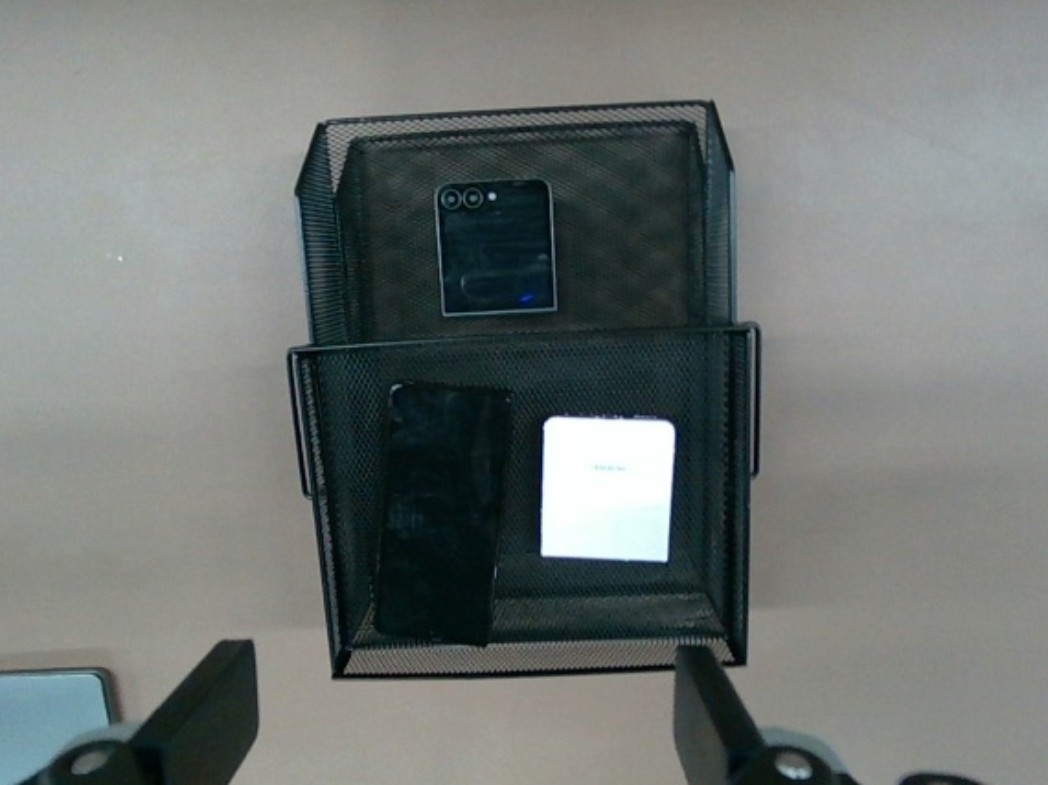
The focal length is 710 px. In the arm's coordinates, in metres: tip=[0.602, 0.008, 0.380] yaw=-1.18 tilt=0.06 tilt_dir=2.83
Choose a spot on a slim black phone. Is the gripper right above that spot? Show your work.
Slim black phone: at (447, 429)
Spot straight below the gripper: (512, 437)
Error right in the image ~ -0.037 m
Error up in the image ~ 0.005 m
Image right, in the arm's axes = (cos(yaw), sin(yaw)) = (cos(-1.18), sin(-1.18)) = (0.381, -0.925)
Image up, in the arm's axes = (-sin(yaw), cos(yaw)) = (0.925, 0.381)
Move = error right * image right + error up * image up = -0.037 * (0.381, -0.925) + 0.005 * (0.925, 0.381) = (-0.009, 0.036) m
New position = tip + move = (0.602, 0.008) + (-0.009, 0.036) = (0.593, 0.044) m
Length of the move = sqrt((-0.009)**2 + 0.036**2) = 0.037 m
Lined up (within 0.02 m)? 0.037 >= 0.02, so no
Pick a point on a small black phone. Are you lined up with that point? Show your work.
Small black phone: at (497, 245)
Spot straight below the gripper: (512, 437)
Error right in the image ~ -0.009 m
Error up in the image ~ 0.111 m
Image right, in the arm's axes = (cos(yaw), sin(yaw)) = (cos(-1.18), sin(-1.18)) = (0.381, -0.925)
Image up, in the arm's axes = (-sin(yaw), cos(yaw)) = (0.925, 0.381)
Move = error right * image right + error up * image up = -0.009 * (0.381, -0.925) + 0.111 * (0.925, 0.381) = (0.099, 0.051) m
New position = tip + move = (0.602, 0.008) + (0.099, 0.051) = (0.701, 0.059) m
Length of the move = sqrt(0.099**2 + 0.051**2) = 0.111 m
Lined up (within 0.02 m)? 0.111 >= 0.02, so no
